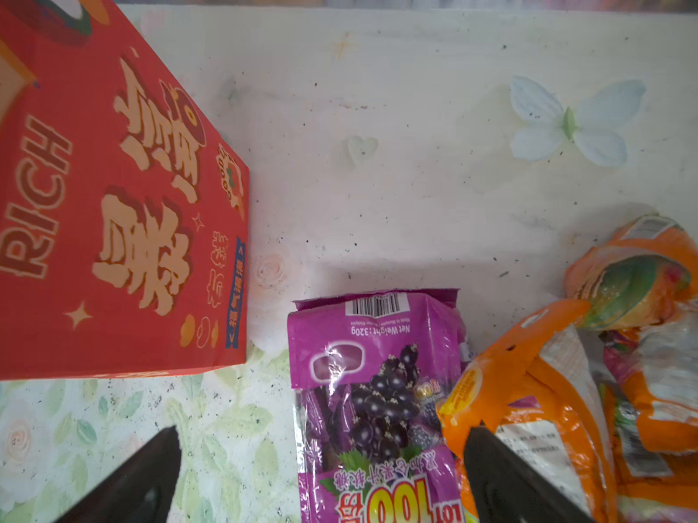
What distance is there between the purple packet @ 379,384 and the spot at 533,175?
Approx. 0.223 meters.
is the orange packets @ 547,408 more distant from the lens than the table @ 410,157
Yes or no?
No.
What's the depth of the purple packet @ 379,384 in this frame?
Approx. 0.203 meters.
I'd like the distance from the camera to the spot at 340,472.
Approx. 0.187 meters.
